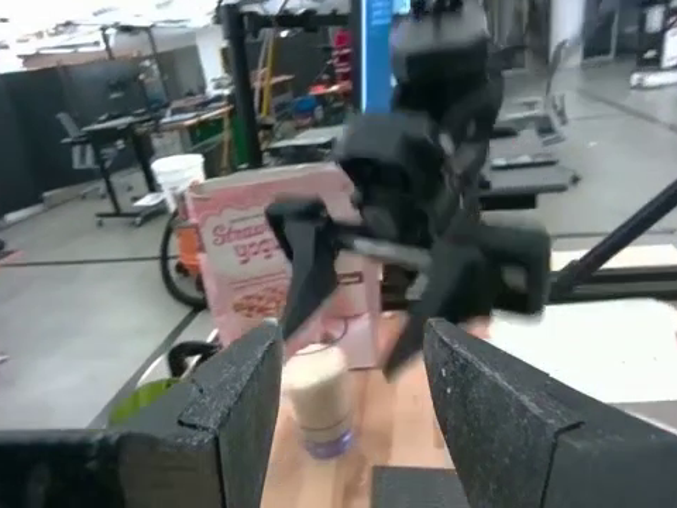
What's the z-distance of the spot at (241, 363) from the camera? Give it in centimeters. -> ~7.9 centimeters.
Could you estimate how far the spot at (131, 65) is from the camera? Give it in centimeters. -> ~427.5 centimeters.
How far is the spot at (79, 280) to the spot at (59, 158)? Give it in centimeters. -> ~277.9 centimeters.
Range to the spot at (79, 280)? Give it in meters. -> ~3.347 meters.
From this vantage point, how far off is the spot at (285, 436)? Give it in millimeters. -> ~525 millimeters.
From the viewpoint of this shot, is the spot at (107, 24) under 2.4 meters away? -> No.
